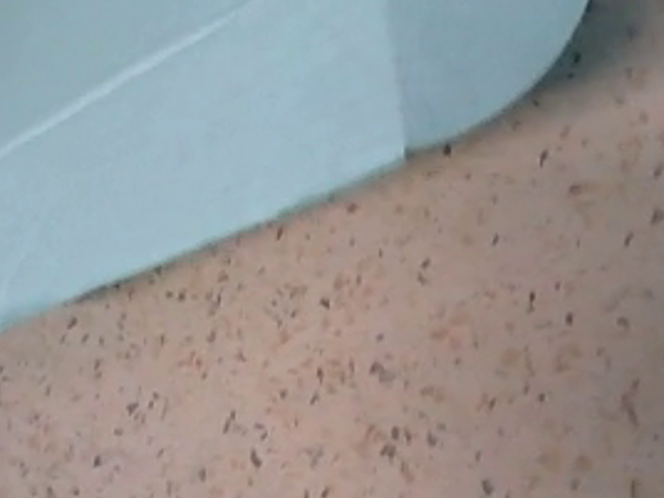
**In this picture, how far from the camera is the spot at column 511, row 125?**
17.6 centimeters

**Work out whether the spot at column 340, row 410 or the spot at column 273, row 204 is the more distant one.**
the spot at column 340, row 410

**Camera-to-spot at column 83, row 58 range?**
20.5 centimeters

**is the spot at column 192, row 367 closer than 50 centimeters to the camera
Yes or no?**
yes

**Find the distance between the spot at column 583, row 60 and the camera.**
16.8 centimeters

